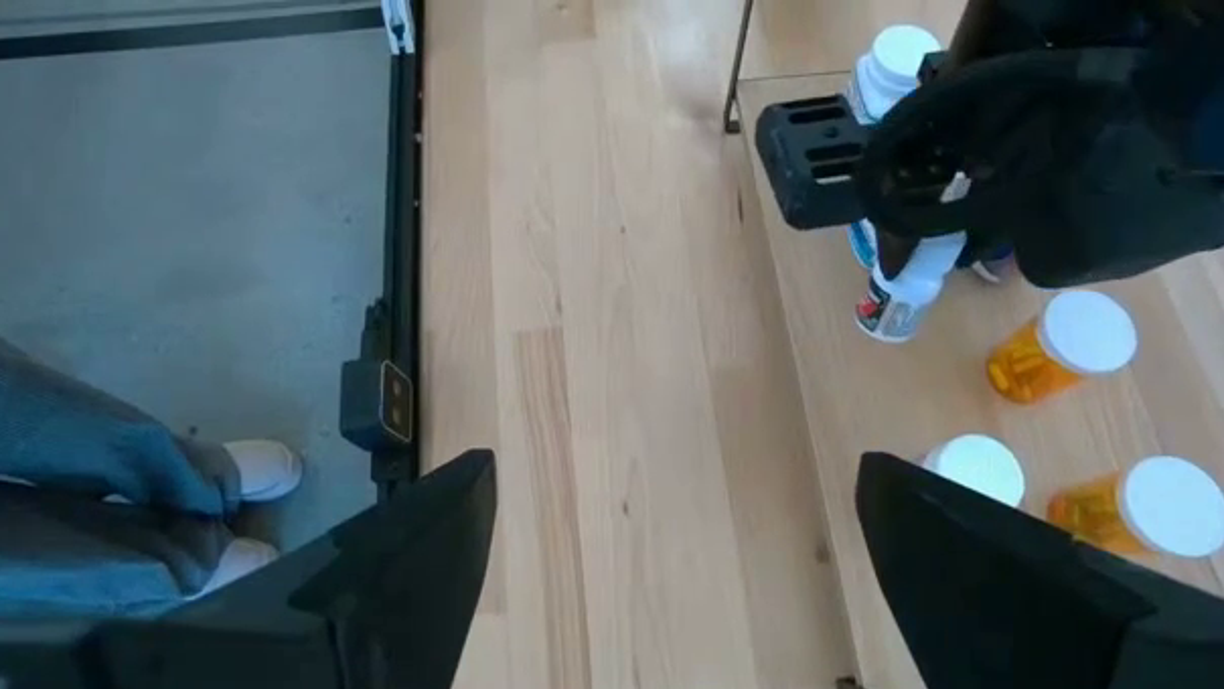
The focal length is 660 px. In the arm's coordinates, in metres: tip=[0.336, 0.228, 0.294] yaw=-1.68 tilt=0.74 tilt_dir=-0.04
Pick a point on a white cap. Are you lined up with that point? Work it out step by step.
White cap: at (1176, 509)
Going straight down, the gripper lands at: (671, 584)
Offset right in the image ≈ 0.230 m
Offset up in the image ≈ 0.026 m
Image right, in the arm's axes = (cos(yaw), sin(yaw)) = (cos(-1.68), sin(-1.68)) = (-0.109, -0.994)
Image up, in the arm's axes = (-sin(yaw), cos(yaw)) = (0.994, -0.109)
Move = offset right · image right + offset up · image up = 0.230 · (-0.109, -0.994) + 0.026 · (0.994, -0.109) = (0.001, -0.231) m
New position = tip + move = (0.336, 0.228) + (0.001, -0.231) = (0.337, -0.003) m
Distance to move = √(0.001² + (-0.231)²) = 0.231 m
Lined up (within 0.02 m)? 0.231 ≥ 0.02, so no
